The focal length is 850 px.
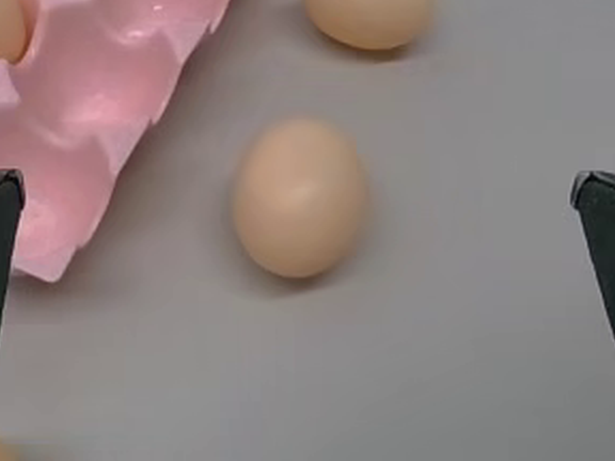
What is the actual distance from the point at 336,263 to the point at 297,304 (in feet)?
0.052

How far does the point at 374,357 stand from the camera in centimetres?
23.2

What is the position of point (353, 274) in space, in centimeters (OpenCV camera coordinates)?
(1.3, 1.2, 24.7)

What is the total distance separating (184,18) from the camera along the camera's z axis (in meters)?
0.273

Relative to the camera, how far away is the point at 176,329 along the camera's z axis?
22.5cm

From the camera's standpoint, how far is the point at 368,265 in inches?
9.81

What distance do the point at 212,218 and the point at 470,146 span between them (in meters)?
0.094

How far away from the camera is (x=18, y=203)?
0.100 meters

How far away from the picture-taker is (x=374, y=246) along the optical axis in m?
0.254

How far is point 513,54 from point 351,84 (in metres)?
0.069

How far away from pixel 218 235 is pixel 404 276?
0.055 metres

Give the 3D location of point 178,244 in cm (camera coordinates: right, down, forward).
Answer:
(-3.7, 0.4, 24.1)

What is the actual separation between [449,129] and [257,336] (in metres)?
0.106

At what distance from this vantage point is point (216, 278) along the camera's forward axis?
23.7 cm

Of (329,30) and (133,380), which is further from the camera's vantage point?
(329,30)

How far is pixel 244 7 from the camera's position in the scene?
1.016 ft

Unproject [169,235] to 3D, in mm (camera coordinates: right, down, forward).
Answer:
(-40, 1, 242)

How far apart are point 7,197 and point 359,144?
0.627ft

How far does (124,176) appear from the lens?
0.253 m
